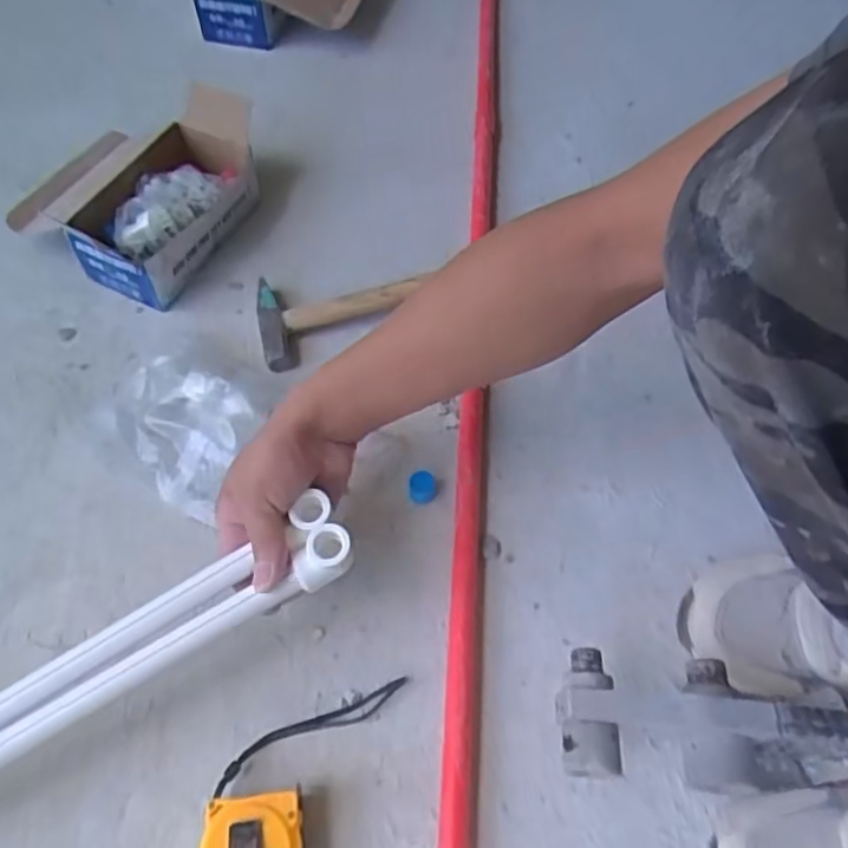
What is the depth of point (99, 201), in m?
0.726
